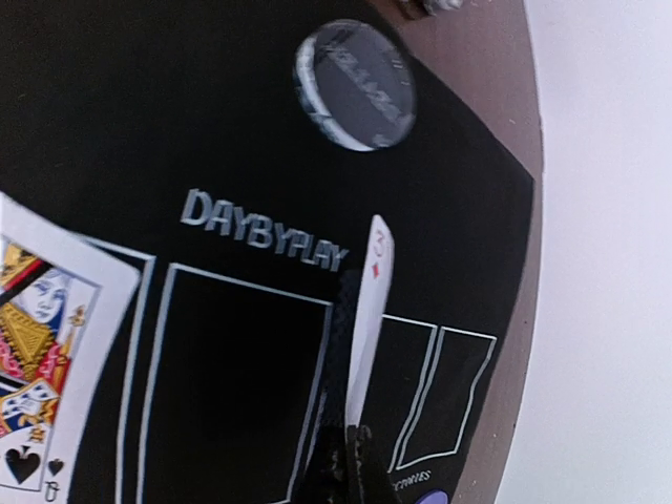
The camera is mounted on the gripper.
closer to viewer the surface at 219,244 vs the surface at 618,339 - the surface at 219,244
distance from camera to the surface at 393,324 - 172 mm
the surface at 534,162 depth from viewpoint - 381 mm
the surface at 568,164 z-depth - 395 mm
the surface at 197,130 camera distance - 102 mm
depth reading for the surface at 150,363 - 94 mm
